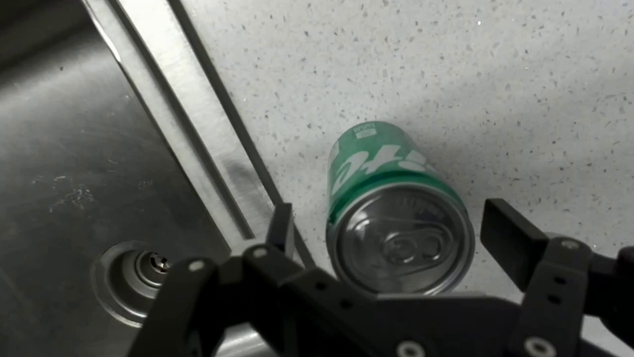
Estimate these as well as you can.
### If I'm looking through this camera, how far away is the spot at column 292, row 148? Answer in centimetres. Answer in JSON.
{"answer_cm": 23.4}

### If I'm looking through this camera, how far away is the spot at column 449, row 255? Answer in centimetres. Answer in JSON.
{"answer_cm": 14.5}

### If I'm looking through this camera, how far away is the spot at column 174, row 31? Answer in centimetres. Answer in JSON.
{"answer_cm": 20.9}

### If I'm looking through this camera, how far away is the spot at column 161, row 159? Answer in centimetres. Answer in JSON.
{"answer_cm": 36.8}

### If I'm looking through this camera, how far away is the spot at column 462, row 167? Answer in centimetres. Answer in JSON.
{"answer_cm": 23.8}

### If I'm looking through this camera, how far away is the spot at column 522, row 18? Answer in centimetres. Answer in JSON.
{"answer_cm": 21.0}

